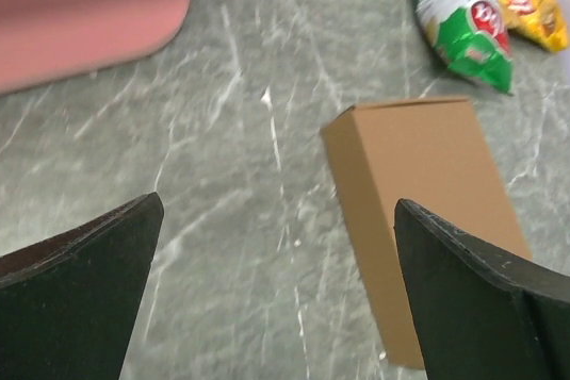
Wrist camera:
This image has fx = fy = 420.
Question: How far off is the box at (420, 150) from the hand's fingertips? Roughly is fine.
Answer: The fingertips are 13 in from the box.

